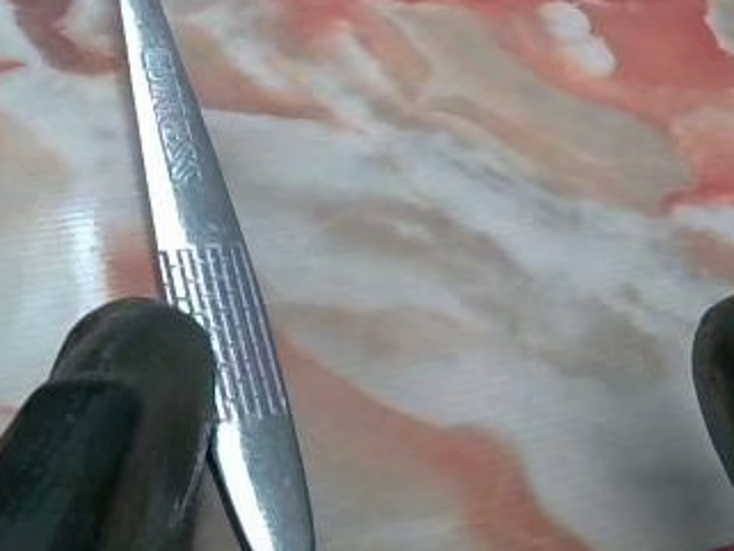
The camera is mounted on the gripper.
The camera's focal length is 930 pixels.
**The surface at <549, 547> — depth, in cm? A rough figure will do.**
11

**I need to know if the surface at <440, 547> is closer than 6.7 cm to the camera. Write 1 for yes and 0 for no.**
0

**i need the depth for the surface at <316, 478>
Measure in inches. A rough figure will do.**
4

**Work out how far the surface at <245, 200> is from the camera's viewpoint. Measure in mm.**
135

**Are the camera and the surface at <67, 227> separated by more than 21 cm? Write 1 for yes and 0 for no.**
0

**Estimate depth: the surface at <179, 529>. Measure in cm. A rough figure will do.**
8

